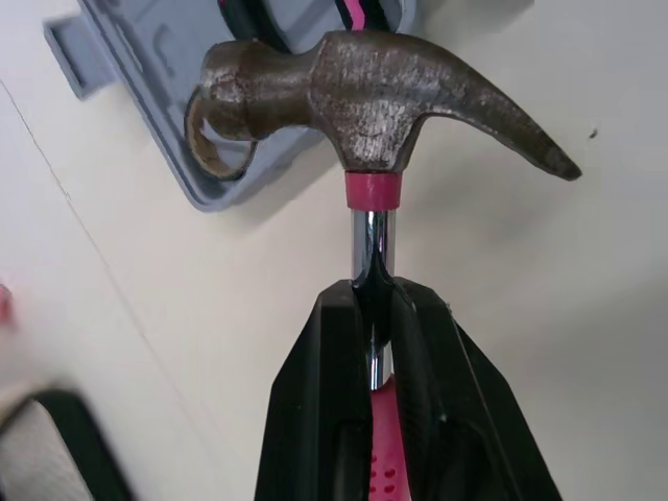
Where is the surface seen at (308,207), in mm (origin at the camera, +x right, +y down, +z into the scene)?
(-11, -18, 169)

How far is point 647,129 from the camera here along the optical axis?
0.372 feet

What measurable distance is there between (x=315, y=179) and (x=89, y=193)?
16.3 centimetres

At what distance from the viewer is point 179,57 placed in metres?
0.176

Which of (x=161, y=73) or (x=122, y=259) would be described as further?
(x=122, y=259)

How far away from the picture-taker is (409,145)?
0.088 m

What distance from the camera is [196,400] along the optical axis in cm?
23.6

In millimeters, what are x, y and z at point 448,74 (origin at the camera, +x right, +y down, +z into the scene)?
(22, -34, 79)

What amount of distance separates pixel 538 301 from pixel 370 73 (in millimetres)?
96

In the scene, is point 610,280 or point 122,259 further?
point 122,259

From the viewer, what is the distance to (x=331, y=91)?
0.281 feet

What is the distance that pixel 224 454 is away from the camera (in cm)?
23.3

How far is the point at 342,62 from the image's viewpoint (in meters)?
0.083

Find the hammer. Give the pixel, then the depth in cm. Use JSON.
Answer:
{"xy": [354, 95], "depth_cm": 8.5}

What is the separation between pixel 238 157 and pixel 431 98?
0.346 feet

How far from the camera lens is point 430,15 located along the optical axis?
13.3 centimetres

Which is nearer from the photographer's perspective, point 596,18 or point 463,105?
point 463,105

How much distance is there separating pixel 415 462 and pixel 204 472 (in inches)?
8.78
